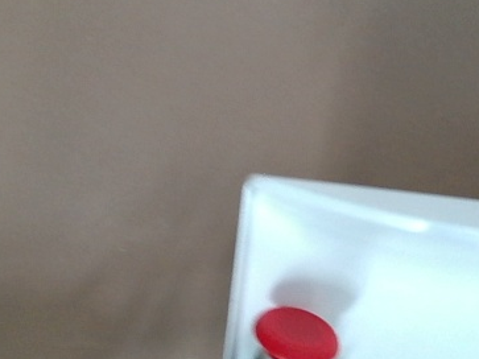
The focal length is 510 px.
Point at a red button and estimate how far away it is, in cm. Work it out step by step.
Pixel: (294, 335)
Opposite edges: (257, 338), (337, 338)
Size in pixels = 337 - 257 = 80 px
Actual size ≈ 3.4 cm
Depth = focal length · actual size / size in pixels = 510 · 3.4 / 80 = 21.7 cm
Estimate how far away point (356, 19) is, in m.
0.34
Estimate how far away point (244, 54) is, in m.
0.35
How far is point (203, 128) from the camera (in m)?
0.36
